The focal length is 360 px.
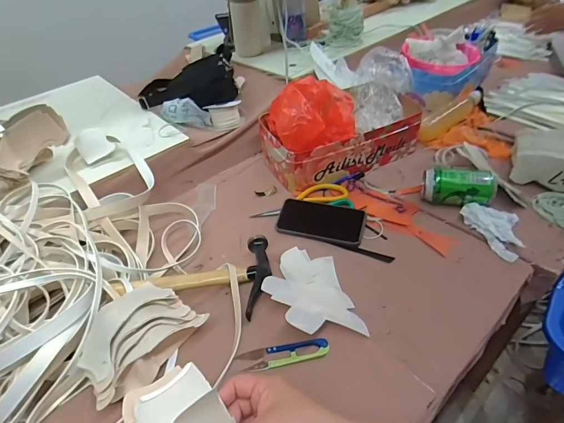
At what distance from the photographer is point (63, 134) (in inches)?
26.58

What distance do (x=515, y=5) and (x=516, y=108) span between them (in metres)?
0.831

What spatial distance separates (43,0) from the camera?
161.2 cm

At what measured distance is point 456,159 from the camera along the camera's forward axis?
714 millimetres

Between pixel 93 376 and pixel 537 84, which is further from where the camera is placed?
pixel 537 84

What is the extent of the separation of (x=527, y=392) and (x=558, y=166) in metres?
0.751

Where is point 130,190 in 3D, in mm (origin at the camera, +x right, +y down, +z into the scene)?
(-289, -40, 682)

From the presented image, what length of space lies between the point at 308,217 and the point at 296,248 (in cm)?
8.1

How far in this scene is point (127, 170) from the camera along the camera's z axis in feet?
2.296

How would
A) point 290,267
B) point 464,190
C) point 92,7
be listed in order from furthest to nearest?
point 92,7
point 464,190
point 290,267

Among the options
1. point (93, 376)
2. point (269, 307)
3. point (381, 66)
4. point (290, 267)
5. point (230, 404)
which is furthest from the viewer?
point (381, 66)

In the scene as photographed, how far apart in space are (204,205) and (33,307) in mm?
331

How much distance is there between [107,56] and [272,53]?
121.7 centimetres

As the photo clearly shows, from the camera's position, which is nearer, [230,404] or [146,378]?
[230,404]

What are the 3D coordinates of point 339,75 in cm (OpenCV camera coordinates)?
(14.9, -35.5, 95.4)

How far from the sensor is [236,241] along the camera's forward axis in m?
0.654

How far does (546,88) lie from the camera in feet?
2.926

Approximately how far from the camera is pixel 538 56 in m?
1.142

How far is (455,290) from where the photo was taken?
1.777 ft

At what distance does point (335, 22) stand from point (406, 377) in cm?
90.7

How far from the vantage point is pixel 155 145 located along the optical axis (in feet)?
2.478

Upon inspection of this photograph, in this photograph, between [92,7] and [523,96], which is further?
[92,7]

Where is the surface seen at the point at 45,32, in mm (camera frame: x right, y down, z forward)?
(-1105, -834, 1666)
